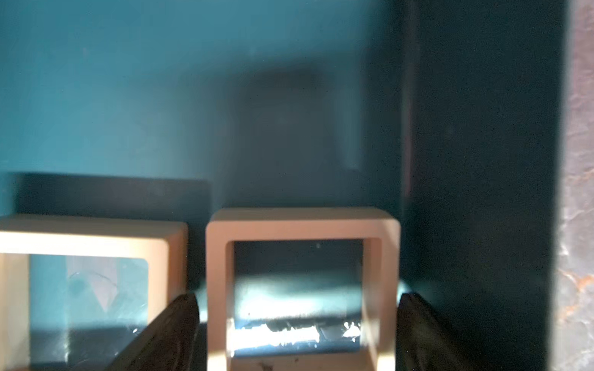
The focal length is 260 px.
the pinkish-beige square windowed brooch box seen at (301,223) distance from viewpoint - 9.2 centimeters
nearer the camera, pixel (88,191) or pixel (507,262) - Pixel (507,262)
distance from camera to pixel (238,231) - 9.0 centimeters
